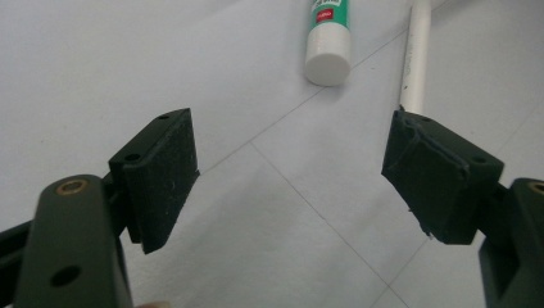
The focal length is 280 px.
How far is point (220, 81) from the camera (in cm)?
16.6
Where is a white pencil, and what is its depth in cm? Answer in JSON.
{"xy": [413, 58], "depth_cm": 16.9}
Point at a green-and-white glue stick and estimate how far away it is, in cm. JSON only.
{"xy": [329, 35], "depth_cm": 15.3}
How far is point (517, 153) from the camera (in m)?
0.149
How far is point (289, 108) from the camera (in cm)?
15.8
